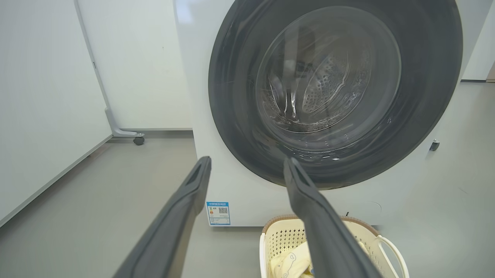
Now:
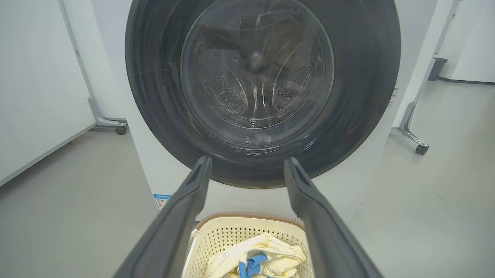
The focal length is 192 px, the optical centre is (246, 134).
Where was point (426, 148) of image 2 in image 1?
[437, 144]
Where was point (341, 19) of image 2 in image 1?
[412, 35]
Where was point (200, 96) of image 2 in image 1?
[268, 104]
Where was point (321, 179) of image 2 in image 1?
[374, 177]
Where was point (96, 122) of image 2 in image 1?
[113, 133]
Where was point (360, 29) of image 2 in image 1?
[428, 43]
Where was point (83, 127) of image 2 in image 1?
[101, 139]
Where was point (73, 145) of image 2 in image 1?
[91, 158]
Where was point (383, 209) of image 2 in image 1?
[413, 204]
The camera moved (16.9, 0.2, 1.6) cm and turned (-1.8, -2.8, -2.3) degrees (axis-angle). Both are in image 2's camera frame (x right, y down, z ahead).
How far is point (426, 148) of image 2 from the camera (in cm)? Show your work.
In image 1: (437, 144)
Lens distortion: too large to triangulate
Depth by eye ≈ 93.5 cm
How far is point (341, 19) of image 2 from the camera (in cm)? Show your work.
In image 1: (412, 35)
Lens distortion: too large to triangulate
Depth by eye ≈ 28.6 cm
